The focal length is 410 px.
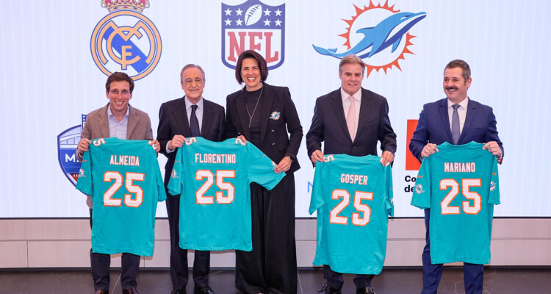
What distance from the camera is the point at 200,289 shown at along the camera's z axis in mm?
3398

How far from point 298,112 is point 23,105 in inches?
105

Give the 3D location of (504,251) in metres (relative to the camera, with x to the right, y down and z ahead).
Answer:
(2.34, 1.06, 4.18)

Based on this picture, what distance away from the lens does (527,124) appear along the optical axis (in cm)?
410

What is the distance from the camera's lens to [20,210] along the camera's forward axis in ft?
13.3

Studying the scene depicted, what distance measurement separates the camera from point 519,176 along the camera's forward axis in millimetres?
4148

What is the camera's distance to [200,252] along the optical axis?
10.9 ft

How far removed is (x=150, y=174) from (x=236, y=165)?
0.66 metres

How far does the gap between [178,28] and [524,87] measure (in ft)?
11.3

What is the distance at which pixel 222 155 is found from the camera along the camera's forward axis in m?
3.13

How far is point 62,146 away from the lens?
13.1ft

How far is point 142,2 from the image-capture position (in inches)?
152

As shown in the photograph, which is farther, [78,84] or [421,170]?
[78,84]

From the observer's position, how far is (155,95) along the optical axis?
3.98 metres

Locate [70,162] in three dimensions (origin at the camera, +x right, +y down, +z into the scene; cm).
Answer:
(-201, 15, 400)

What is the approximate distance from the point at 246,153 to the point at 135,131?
0.89m

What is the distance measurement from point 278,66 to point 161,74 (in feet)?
3.72

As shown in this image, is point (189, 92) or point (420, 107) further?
point (420, 107)

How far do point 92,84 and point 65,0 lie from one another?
82cm

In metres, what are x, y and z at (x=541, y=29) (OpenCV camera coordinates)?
(2.61, -1.16, 4.02)

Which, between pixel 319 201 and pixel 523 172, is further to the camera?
pixel 523 172
